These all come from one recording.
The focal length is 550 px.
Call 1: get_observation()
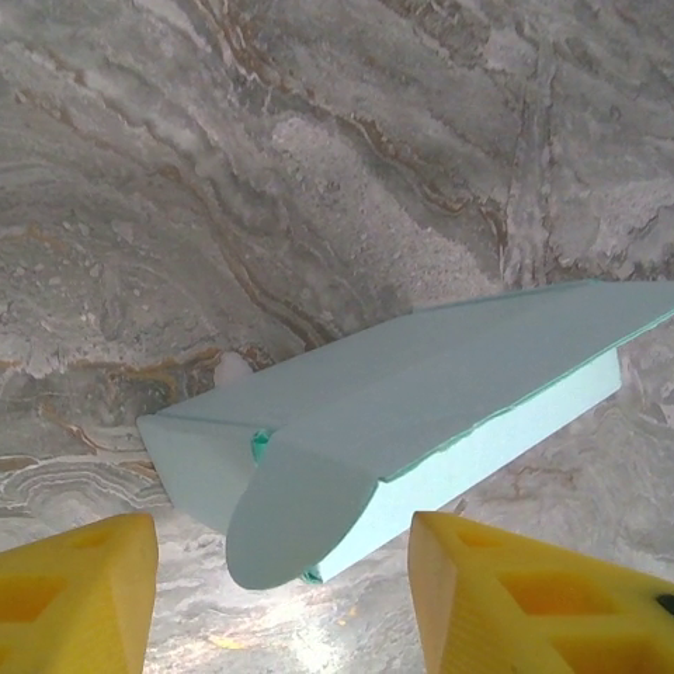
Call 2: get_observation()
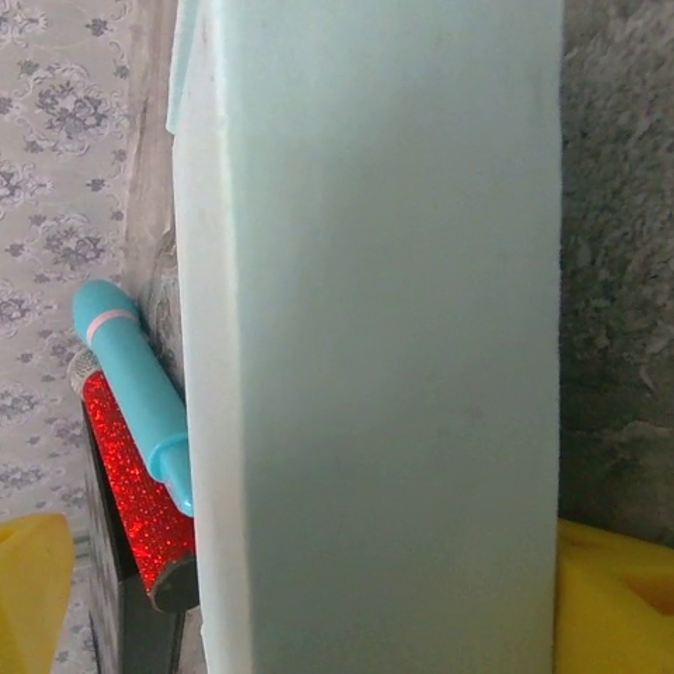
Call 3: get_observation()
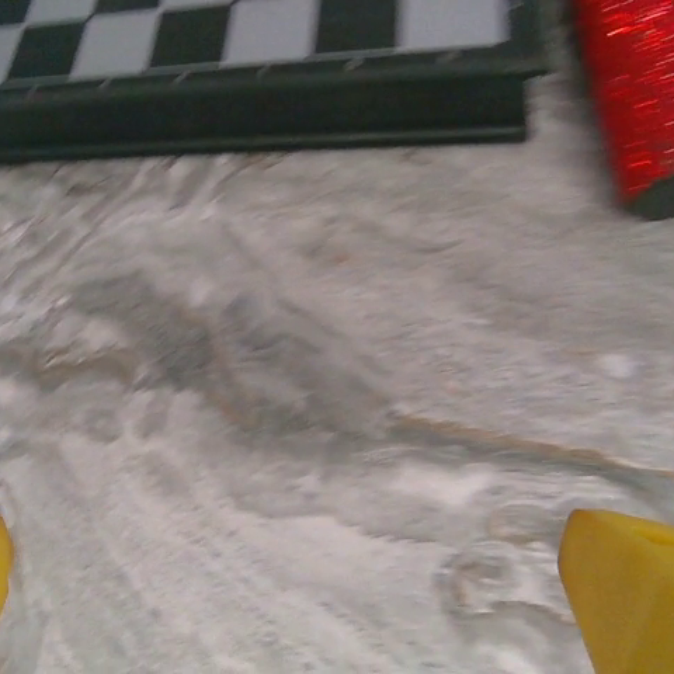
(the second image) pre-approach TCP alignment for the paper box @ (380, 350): 0.011 m right, 0.044 m up
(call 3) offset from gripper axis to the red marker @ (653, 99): 0.143 m right, 0.064 m up
